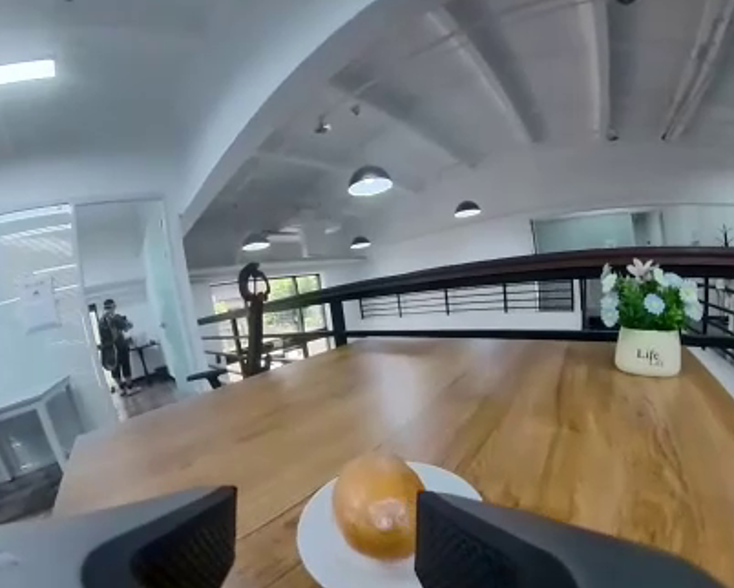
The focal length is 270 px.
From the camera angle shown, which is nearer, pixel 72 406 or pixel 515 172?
pixel 72 406

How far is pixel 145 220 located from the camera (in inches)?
110.64

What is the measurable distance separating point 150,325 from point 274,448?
4852 millimetres

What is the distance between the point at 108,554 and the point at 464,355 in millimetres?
715

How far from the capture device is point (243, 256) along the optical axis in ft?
16.37

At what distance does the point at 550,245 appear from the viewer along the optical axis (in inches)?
166.26

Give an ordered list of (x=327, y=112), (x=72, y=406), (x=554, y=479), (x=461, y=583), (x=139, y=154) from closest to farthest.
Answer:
(x=461, y=583), (x=554, y=479), (x=72, y=406), (x=139, y=154), (x=327, y=112)

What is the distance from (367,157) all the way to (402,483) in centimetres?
477.2

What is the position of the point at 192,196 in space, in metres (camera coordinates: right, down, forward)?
(-1.600, -1.004, 2.317)

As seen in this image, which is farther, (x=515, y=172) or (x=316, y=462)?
(x=515, y=172)

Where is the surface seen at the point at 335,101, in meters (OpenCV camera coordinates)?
(-0.287, -2.169, 2.896)

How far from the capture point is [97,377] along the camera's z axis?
1740 mm

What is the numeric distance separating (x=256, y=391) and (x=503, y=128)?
4741 millimetres

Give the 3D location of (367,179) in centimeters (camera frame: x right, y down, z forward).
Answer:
(2.7, -117.0, 283.9)

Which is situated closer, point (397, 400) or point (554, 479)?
point (554, 479)

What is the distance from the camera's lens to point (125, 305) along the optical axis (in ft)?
11.32

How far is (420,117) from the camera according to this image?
3.51 meters

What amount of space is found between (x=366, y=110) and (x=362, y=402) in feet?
11.95

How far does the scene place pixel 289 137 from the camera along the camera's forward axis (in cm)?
340.5

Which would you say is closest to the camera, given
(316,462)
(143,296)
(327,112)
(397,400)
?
(316,462)

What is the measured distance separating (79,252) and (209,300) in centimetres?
269.7

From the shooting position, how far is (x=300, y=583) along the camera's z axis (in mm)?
122

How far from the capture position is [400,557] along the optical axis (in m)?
0.12
